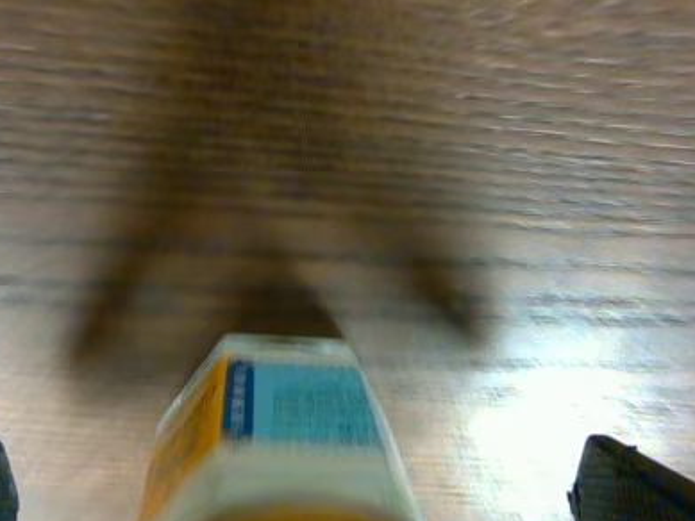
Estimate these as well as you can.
1. Is the container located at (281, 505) less than 4.5 centimetres away from the gripper tips or not?
Yes.
